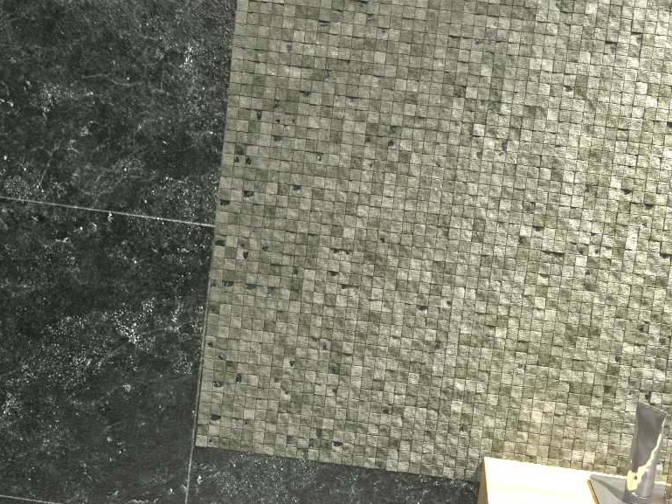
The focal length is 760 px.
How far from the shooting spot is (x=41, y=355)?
146 centimetres

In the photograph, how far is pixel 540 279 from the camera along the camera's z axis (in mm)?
1305

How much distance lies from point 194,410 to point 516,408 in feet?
1.90

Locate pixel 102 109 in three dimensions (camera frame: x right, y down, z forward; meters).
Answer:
(-0.40, -0.25, 1.40)

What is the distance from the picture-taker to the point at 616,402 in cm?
131

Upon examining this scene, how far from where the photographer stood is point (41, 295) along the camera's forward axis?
145cm

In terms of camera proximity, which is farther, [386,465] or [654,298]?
[386,465]

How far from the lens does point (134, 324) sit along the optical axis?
1.43 meters

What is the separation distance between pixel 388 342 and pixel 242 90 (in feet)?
1.67

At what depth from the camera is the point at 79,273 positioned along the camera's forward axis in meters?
1.44

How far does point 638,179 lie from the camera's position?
4.13 ft

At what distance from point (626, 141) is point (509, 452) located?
1.92ft

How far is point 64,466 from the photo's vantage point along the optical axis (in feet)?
4.86

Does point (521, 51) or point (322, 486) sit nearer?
point (521, 51)

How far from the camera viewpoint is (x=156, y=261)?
1410 mm

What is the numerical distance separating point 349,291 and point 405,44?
0.44m

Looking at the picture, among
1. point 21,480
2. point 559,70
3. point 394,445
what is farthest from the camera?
point 21,480

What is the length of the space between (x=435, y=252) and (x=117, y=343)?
597mm

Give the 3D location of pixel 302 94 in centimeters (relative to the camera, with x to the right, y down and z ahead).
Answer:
(-6, -27, 134)

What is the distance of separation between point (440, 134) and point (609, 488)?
66 cm

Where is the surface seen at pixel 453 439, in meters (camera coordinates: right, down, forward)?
(0.21, 0.34, 1.36)

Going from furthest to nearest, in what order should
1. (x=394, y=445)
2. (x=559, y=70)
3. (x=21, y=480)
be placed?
(x=21, y=480), (x=394, y=445), (x=559, y=70)

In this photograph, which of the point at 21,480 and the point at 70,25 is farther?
the point at 21,480
